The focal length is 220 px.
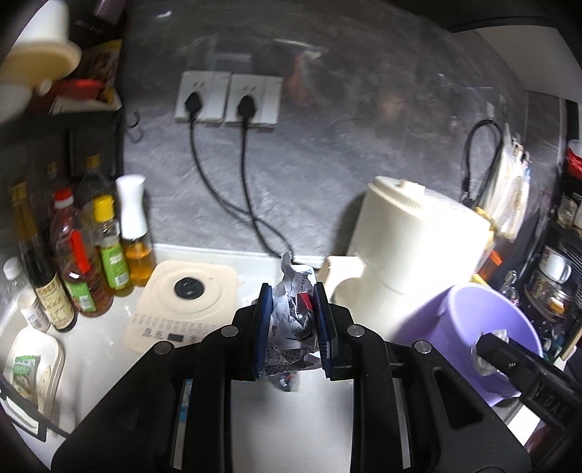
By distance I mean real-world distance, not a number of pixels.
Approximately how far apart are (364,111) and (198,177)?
0.332 m

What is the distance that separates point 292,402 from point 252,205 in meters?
0.339

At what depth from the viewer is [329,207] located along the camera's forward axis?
17.36 inches

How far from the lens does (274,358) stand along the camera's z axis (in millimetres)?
113

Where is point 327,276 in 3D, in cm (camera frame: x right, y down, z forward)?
(5.6, 6.4, 33.1)

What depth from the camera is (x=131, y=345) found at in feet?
0.746

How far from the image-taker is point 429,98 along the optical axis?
35.2cm

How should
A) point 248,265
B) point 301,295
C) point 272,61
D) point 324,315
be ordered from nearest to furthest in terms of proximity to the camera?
point 324,315 < point 301,295 < point 272,61 < point 248,265

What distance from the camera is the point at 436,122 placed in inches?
14.89

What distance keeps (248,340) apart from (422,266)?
0.251 metres

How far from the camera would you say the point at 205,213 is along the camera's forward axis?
0.407 m

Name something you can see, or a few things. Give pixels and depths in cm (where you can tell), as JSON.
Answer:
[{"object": "cream induction cooker", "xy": [185, 298], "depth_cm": 33.7}, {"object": "cream air fryer", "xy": [418, 254], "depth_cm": 24.5}, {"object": "bin", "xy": [458, 316]}]

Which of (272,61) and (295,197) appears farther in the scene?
(295,197)

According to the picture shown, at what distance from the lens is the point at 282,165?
38.8 cm

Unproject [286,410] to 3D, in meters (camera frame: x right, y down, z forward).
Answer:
(-0.005, 0.229, 0.223)

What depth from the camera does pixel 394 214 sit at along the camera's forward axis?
0.266 m

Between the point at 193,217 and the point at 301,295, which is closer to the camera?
the point at 301,295

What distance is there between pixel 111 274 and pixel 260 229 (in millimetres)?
304
